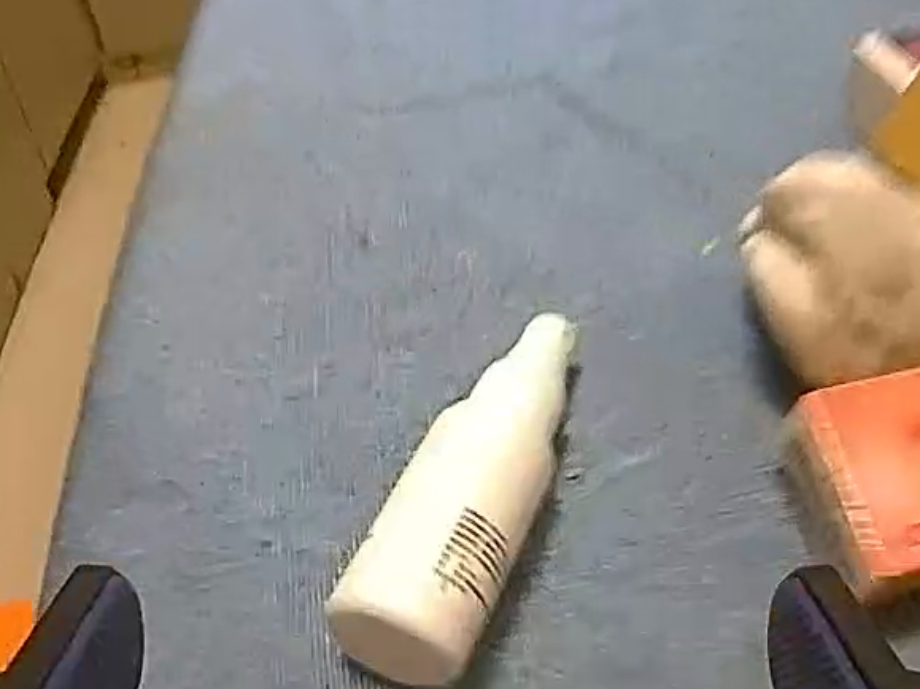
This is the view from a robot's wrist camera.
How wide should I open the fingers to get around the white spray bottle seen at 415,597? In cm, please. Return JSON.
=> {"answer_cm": 2.8}
